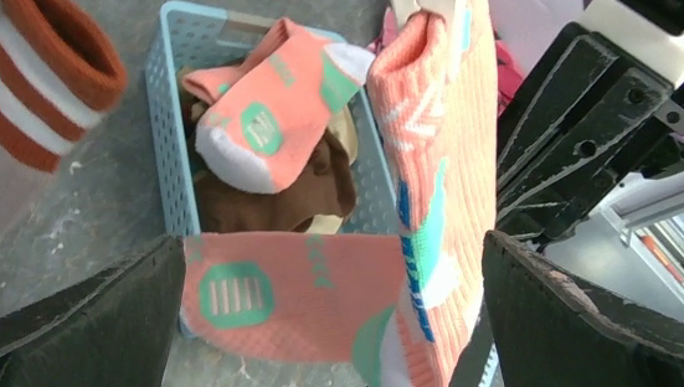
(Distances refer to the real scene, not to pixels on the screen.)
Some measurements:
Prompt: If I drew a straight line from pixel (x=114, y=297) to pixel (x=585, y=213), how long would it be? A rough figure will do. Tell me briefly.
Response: About 26 centimetres.

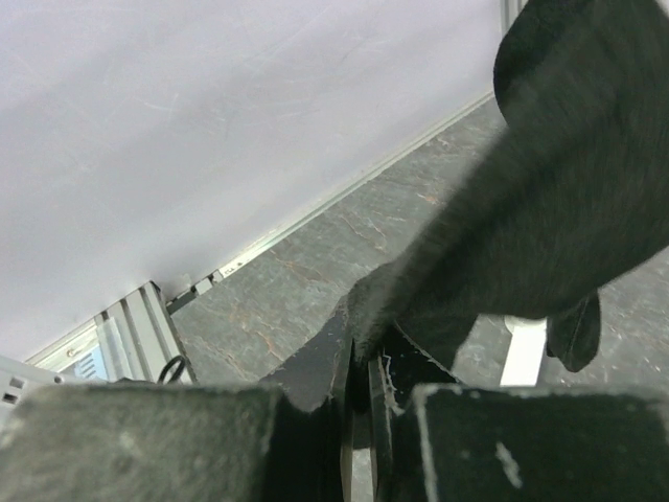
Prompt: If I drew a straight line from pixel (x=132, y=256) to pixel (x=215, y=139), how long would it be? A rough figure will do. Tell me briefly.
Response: About 20 centimetres.

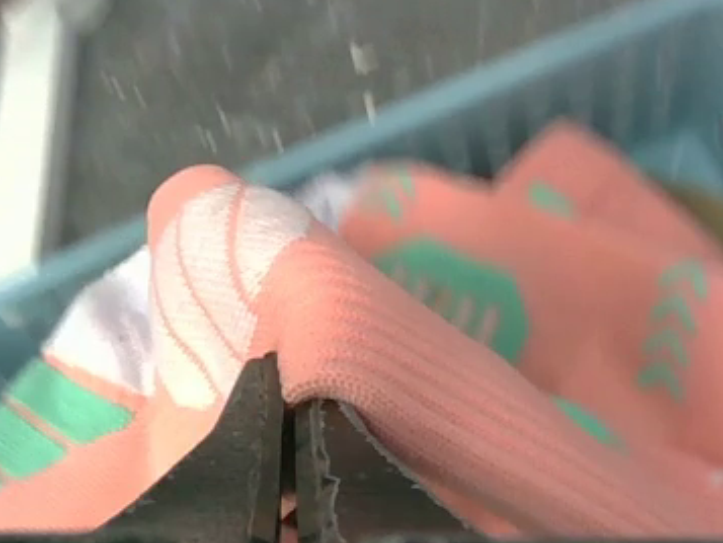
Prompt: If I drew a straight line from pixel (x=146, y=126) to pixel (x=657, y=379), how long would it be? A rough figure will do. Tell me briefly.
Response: About 26 centimetres.

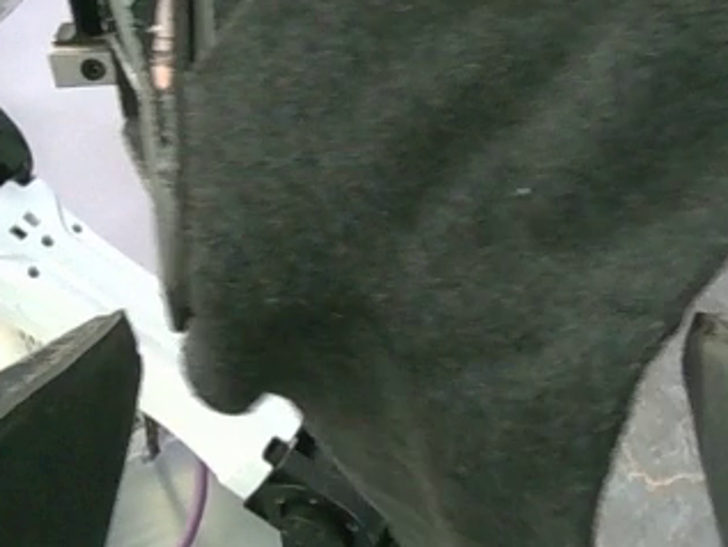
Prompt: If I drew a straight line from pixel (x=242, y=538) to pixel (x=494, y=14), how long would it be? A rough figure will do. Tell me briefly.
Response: About 64 centimetres.

